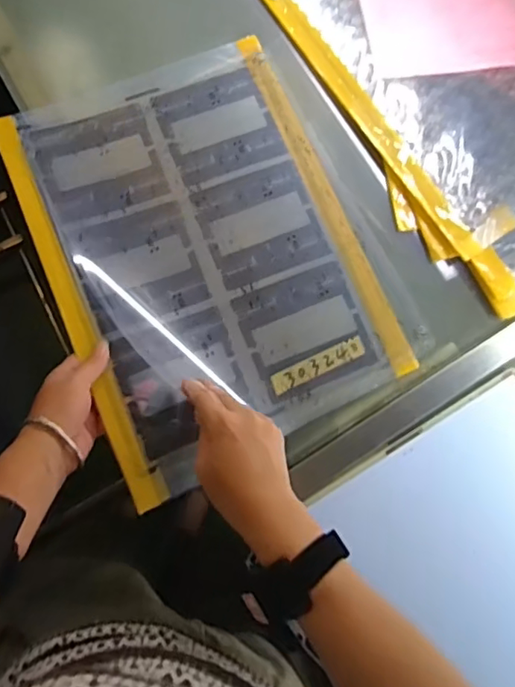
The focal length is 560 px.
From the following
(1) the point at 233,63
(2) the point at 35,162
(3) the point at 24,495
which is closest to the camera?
(3) the point at 24,495

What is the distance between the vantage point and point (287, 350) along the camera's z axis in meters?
0.629

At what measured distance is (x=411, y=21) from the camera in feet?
2.134

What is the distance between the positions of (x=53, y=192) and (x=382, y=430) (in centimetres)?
43.7

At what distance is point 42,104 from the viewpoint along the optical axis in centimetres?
57.5

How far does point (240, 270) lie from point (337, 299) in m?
0.113

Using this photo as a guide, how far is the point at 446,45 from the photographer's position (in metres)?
0.652

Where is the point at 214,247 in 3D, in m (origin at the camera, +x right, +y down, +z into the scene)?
(-0.051, -0.114, 0.613)

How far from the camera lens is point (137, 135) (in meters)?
0.597

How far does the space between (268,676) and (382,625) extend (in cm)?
14.3

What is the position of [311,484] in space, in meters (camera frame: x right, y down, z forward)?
(0.049, 0.133, 0.639)

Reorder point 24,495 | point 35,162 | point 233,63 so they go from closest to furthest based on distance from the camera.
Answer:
point 24,495 → point 35,162 → point 233,63

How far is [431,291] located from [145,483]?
1.237ft

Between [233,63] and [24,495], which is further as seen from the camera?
[233,63]

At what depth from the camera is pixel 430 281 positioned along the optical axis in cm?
66.6

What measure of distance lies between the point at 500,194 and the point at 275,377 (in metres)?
0.339

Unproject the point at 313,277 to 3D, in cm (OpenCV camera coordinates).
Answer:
(5.9, -8.4, 63.6)

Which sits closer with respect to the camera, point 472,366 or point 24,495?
point 24,495

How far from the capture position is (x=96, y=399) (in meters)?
0.534

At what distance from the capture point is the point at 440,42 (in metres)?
0.651

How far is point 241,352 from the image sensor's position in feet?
2.026

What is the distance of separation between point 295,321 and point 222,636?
0.968ft
